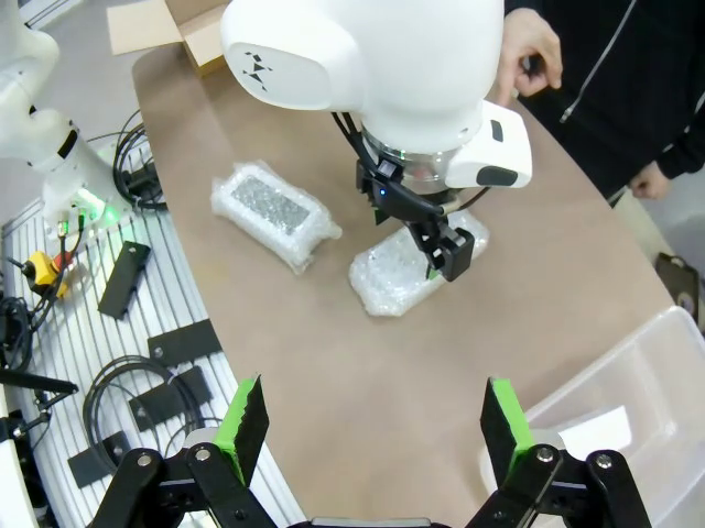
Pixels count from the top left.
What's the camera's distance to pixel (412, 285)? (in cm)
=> The camera sees pixel (412, 285) at a depth of 47.4 centimeters.
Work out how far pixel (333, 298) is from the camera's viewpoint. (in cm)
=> Pixel (333, 298) has a depth from the camera of 51.2 centimeters.
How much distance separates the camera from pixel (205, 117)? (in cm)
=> Looking through the camera, pixel (205, 117) is about 67.9 centimeters away.
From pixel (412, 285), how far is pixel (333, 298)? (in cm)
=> Pixel (333, 298) lies at a distance from pixel (412, 285) of about 10.4 centimeters.
